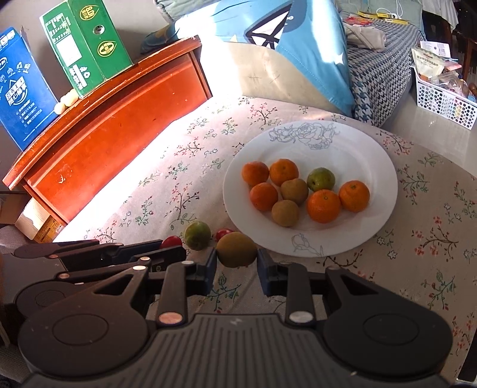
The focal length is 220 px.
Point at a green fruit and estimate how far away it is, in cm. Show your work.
Location: (197, 235)
Edge pixels: (191, 249), (202, 222)
Apparent size = sqrt((202 - 191)^2 + (249 - 222)^2) = 29 px
True size: about 3.1 cm
Distance from the camera = focal length * true size / apparent size = 220 * 3.1 / 29 = 23.5 cm
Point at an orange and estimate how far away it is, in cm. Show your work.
Location: (323, 205)
Edge pixels: (323, 189), (323, 223)
Apparent size = 223 - 189 = 34 px
True size: about 3.2 cm
Distance from the camera = focal length * true size / apparent size = 220 * 3.2 / 34 = 20.7 cm
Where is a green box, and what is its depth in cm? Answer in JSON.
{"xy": [88, 47], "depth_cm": 24.8}
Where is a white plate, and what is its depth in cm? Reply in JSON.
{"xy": [338, 147], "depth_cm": 25.9}
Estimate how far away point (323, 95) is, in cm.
30.2
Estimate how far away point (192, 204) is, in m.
0.287
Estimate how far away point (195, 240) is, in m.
0.221
